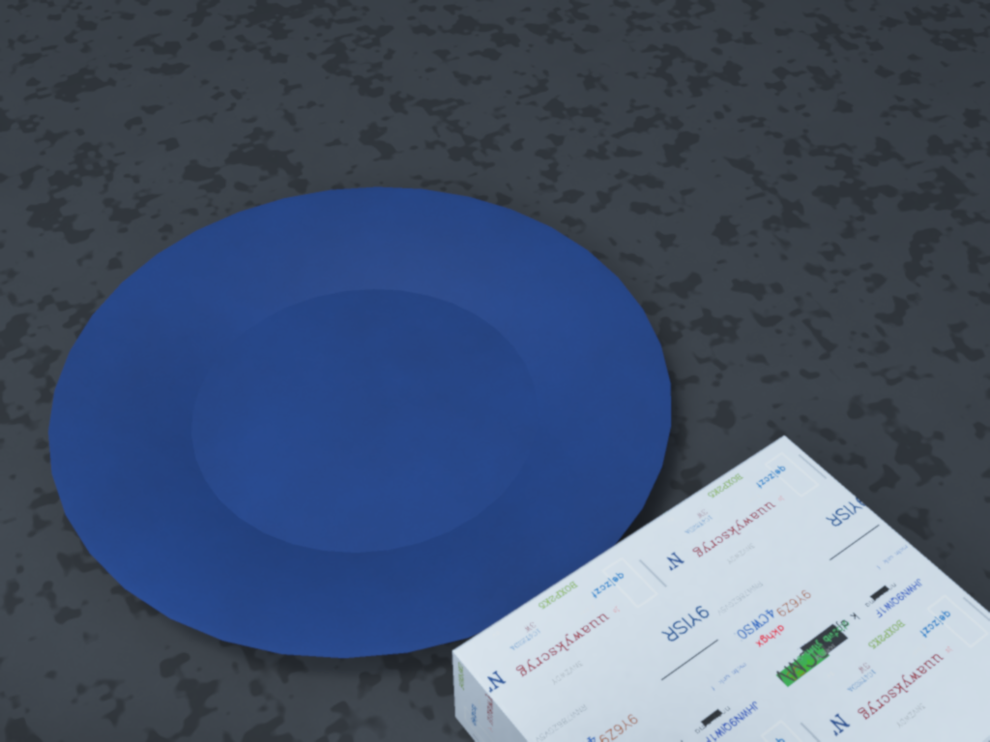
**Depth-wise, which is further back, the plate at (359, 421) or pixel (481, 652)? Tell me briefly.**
the plate at (359, 421)

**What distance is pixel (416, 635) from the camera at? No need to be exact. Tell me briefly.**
Close to 16 inches.

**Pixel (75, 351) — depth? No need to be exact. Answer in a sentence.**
I'd say 18 inches.

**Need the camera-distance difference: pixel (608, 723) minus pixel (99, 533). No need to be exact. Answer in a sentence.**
I'd say -3 inches.

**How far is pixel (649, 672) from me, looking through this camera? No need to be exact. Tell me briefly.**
14 inches from the camera.

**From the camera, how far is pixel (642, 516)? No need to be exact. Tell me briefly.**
17 inches or so.

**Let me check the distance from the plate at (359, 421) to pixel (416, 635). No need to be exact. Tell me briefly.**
Estimated: 4 inches.

